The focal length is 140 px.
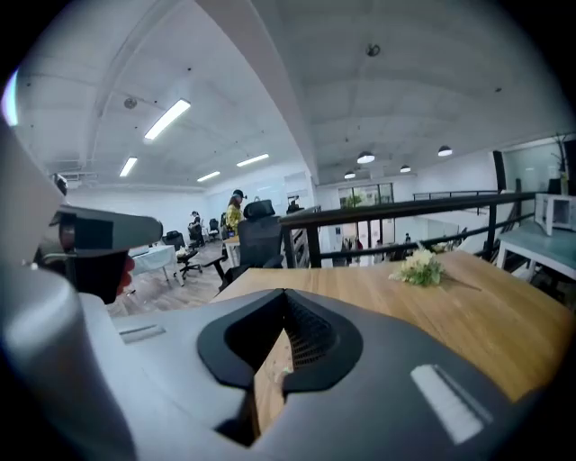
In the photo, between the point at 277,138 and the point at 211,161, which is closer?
the point at 277,138

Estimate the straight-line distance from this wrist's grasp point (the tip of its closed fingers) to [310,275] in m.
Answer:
0.520

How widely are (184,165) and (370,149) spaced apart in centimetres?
792.5

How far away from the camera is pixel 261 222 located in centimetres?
135.1

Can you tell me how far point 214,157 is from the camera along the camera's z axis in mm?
4805

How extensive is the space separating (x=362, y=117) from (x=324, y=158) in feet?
9.764

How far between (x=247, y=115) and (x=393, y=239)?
31.732 ft

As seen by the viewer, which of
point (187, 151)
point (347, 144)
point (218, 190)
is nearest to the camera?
point (187, 151)

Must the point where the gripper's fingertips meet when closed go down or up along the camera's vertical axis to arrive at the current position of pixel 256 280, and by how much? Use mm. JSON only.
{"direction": "down", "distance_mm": 207}

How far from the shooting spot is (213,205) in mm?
6150

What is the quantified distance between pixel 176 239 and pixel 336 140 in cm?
609.1

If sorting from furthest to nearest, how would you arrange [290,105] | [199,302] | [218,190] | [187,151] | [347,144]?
1. [218,190]
2. [347,144]
3. [187,151]
4. [199,302]
5. [290,105]

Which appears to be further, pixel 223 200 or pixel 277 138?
pixel 223 200

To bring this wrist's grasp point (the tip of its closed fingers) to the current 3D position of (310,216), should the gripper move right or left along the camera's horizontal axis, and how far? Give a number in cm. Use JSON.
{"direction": "right", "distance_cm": 13.3}

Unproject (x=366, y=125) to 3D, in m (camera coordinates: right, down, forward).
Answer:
(2.657, -3.332, 3.518)

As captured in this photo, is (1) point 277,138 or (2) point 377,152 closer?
(1) point 277,138

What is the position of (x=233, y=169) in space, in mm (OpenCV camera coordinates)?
(-2397, -2535, 5653)

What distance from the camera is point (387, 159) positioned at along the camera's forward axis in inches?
203.70

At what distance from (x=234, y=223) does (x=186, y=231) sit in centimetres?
485.1

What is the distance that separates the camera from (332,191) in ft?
20.212

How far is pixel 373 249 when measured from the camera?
658 millimetres

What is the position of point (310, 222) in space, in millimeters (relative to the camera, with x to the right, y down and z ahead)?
(126, -16, 700)

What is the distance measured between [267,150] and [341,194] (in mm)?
3820

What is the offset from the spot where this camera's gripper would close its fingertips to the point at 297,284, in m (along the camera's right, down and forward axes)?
(0.051, 0.188, 0.428)

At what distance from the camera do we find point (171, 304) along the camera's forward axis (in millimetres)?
1512

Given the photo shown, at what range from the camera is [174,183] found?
15.495 feet

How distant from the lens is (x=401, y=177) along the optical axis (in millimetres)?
5139
